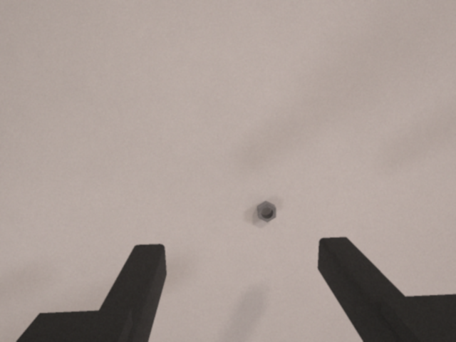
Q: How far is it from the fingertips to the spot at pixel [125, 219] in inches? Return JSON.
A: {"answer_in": 3.1}
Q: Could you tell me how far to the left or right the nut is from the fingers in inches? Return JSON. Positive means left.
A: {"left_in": -0.7}
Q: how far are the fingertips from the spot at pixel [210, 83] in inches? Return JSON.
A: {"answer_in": 3.4}
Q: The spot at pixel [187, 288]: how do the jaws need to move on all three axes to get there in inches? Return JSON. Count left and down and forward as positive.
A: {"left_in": 1.1, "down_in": 1.8, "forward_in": 1.9}
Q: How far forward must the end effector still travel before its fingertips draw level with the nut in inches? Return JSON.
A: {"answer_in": 1.8}
